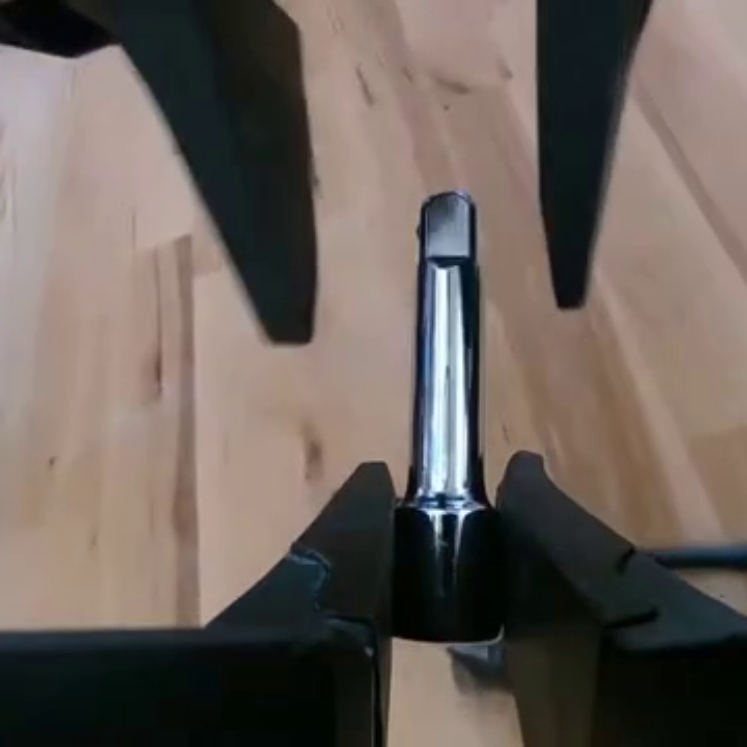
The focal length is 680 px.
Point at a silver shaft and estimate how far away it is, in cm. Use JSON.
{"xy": [438, 312], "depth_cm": 10.7}
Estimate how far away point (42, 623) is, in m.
0.257
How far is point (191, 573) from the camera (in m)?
0.249
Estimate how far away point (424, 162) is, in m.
0.321
